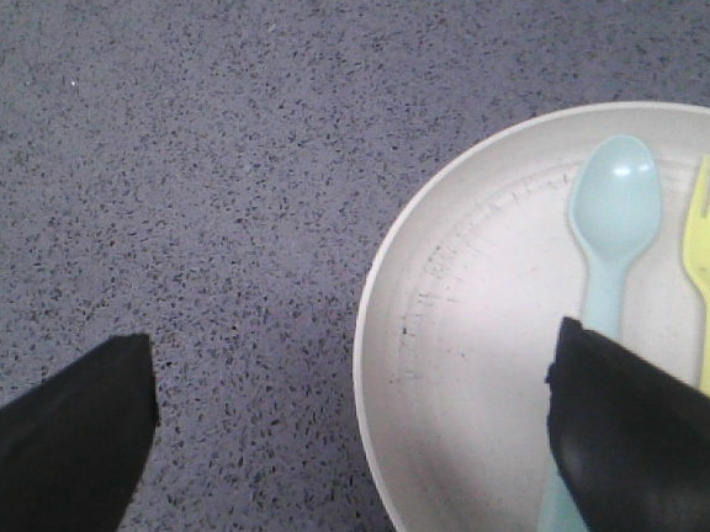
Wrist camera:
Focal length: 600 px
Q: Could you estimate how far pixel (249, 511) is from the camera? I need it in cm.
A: 22.7 cm
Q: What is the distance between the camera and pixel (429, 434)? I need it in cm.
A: 22.5 cm
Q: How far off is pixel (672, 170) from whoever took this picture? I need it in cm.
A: 23.9 cm
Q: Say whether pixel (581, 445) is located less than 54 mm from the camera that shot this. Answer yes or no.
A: no
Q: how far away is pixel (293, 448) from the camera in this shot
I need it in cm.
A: 23.3 cm
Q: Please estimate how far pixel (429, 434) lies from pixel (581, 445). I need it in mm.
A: 132 mm
